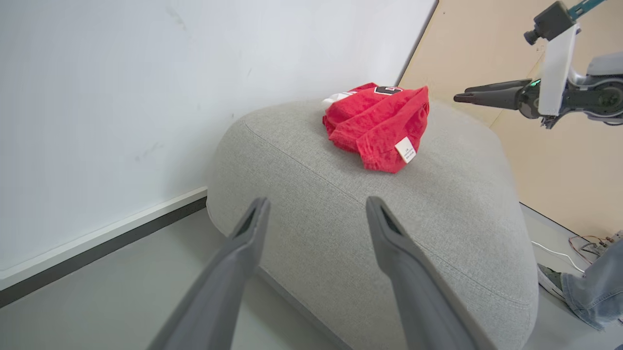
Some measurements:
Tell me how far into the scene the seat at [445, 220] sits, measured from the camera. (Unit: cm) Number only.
31.6
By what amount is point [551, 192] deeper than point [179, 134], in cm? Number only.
82.8
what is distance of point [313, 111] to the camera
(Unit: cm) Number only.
45.1
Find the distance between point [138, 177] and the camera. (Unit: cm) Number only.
44.5
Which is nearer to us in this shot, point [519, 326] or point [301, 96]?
point [519, 326]
